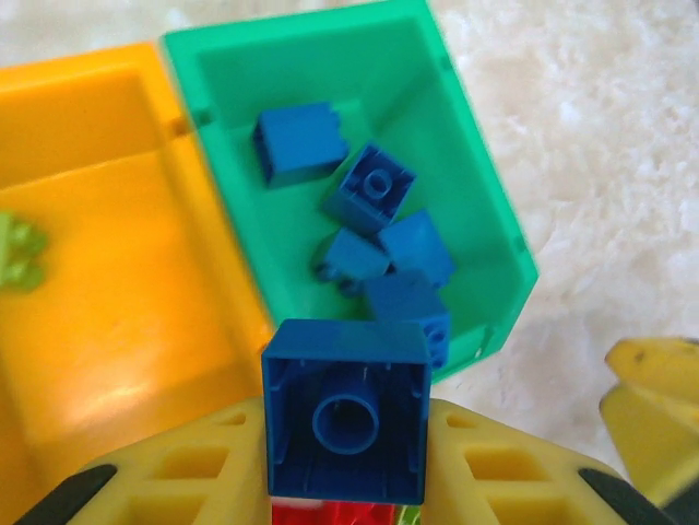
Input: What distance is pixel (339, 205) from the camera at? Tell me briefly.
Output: Seen from the camera, pixel (339, 205) lies at a depth of 22.3 cm.
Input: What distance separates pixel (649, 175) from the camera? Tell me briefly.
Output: The camera sees pixel (649, 175) at a depth of 33.6 cm.
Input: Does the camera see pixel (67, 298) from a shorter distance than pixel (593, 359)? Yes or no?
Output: Yes.
